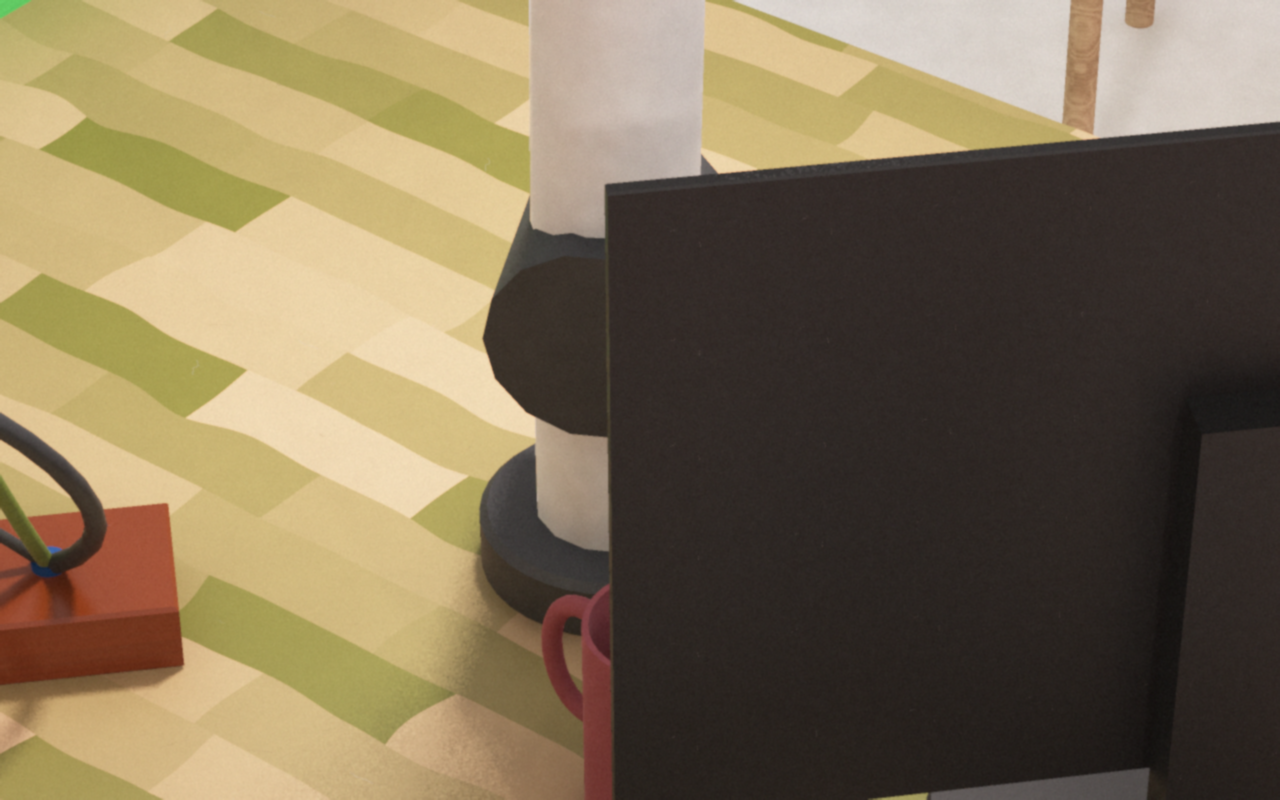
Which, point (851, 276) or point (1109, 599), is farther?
point (1109, 599)

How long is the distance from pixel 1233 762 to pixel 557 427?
36.8 cm

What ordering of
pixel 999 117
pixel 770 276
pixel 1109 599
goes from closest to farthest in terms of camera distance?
pixel 770 276
pixel 1109 599
pixel 999 117

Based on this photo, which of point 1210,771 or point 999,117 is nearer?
point 1210,771

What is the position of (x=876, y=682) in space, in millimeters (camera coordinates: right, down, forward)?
(101, 120, 1651)

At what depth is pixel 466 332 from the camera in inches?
83.16

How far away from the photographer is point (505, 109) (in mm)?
2296

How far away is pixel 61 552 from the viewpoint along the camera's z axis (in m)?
1.87

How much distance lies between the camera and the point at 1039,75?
12.064 ft

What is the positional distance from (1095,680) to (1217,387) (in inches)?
6.17

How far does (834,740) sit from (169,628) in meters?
0.37

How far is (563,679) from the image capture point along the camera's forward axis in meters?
1.81

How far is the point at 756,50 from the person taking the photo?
2.35 meters

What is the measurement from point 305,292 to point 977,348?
67.2 cm

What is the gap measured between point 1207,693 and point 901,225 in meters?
0.27

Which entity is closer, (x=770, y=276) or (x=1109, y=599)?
(x=770, y=276)

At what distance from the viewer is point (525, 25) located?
2374 millimetres

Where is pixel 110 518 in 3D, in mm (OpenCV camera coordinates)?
(-262, 59, 1920)

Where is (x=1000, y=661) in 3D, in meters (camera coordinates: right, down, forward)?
(0.154, 0.112, 1.655)

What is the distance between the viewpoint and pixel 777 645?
1.63 metres

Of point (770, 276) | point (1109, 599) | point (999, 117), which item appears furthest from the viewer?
point (999, 117)

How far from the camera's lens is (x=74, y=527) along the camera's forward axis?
6.280 ft

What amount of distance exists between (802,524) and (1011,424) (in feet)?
0.31
